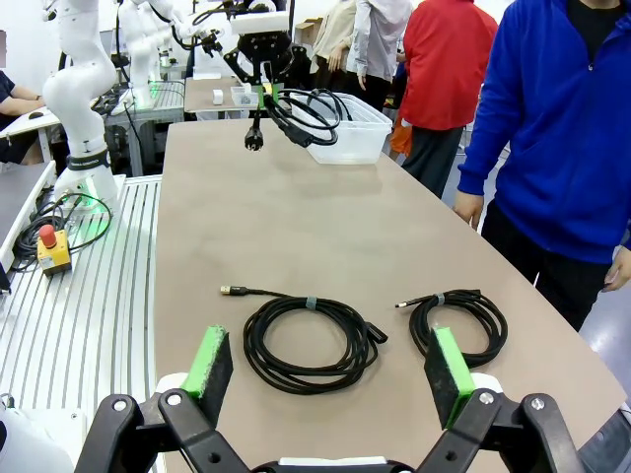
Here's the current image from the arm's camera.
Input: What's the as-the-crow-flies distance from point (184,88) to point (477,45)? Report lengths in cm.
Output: That's roughly 194.5 centimeters.
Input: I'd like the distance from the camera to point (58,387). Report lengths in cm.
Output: The camera is 43.9 centimeters from point (58,387).
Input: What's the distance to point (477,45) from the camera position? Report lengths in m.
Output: Maybe 1.442 meters.
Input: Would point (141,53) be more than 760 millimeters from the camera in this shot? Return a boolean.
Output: true
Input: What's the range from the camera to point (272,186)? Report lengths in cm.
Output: Roughly 74.4 centimeters from the viewpoint.
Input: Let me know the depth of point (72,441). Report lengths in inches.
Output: About 14.3 inches from the camera.
